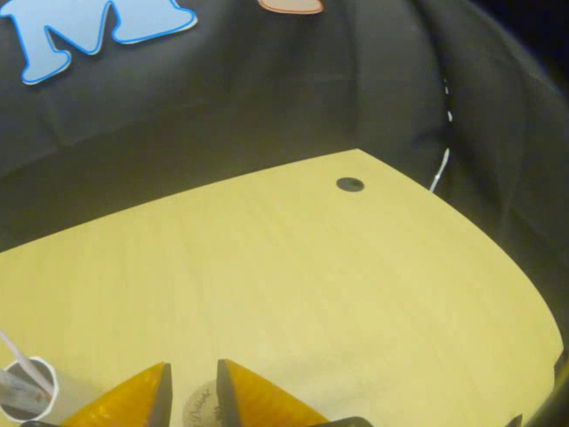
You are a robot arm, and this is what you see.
Query: does point (136, 141) sit closer to the lens than point (251, 393) does
(yes/no)
Result: No.
Query: What's the z-distance of point (163, 345) from the camera (cm)?
Result: Looks like 25.6 centimetres.
Query: What's farther from the viewpoint: point (194, 198) or point (304, 387)?
Result: That would be point (194, 198).
Query: Give me the range from the camera to point (34, 333). In cm, please.
Result: 25.3 centimetres.
Query: the depth at point (258, 110) (cm)?
Result: 52.9 centimetres from the camera.
